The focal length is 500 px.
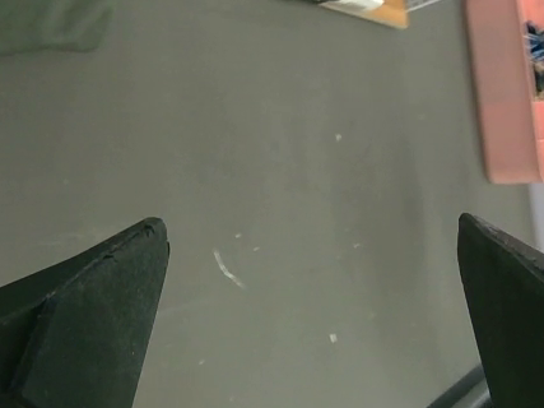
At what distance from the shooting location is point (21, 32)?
0.227 m

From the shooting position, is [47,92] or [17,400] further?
[47,92]

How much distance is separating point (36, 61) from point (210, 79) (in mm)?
125

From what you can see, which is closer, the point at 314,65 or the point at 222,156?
the point at 222,156

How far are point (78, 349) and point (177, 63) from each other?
0.949 feet

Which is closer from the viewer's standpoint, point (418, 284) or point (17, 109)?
point (17, 109)

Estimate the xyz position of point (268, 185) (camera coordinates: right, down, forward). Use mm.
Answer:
(-3, -16, 410)

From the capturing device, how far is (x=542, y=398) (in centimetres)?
9.3

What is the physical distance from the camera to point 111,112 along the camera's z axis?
32.1 cm

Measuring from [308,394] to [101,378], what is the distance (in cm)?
35.0

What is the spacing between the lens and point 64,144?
300 mm

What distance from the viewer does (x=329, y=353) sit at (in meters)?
0.451

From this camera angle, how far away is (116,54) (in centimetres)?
32.4

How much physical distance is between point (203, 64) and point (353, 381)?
0.315 m

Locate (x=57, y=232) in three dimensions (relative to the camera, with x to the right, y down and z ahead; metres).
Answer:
(-0.122, 0.016, 0.296)

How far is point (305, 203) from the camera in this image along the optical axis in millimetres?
440

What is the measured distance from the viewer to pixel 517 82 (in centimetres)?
65.1

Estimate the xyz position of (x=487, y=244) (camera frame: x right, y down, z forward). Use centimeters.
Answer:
(5.3, 1.0, 12.1)

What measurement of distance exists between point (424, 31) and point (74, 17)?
0.487m

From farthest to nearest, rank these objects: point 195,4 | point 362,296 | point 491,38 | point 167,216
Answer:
point 491,38, point 362,296, point 195,4, point 167,216

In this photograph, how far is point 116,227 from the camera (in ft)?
1.053

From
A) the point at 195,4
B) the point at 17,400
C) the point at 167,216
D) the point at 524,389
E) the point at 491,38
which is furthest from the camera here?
the point at 491,38

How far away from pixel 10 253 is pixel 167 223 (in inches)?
3.83
